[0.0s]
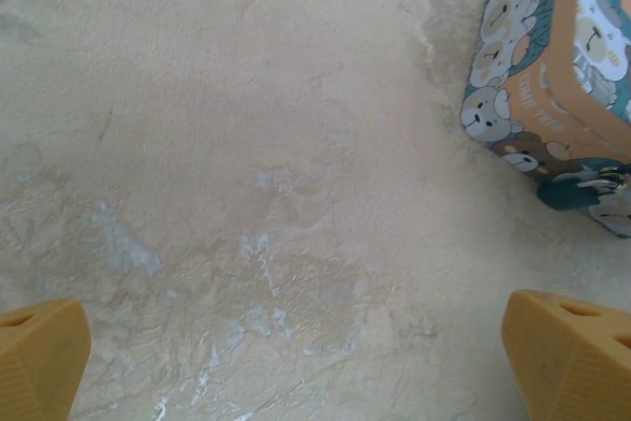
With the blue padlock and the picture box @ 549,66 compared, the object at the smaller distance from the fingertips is the picture box.
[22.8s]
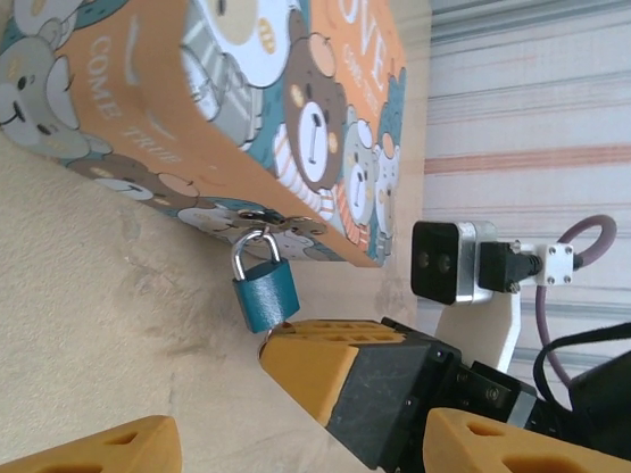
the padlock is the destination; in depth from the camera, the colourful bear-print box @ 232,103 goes farther
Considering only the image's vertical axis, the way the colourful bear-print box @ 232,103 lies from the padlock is up.
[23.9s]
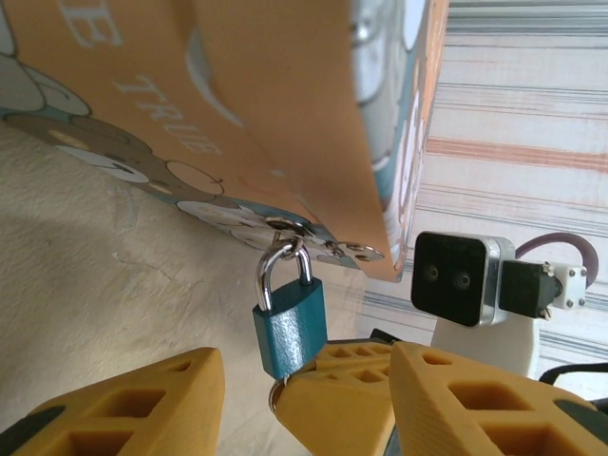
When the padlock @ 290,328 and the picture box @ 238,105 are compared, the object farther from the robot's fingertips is the picture box.
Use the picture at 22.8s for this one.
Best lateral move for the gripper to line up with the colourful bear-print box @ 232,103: left.
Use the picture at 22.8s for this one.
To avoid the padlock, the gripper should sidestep right.
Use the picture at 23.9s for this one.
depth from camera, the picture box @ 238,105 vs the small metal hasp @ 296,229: closer
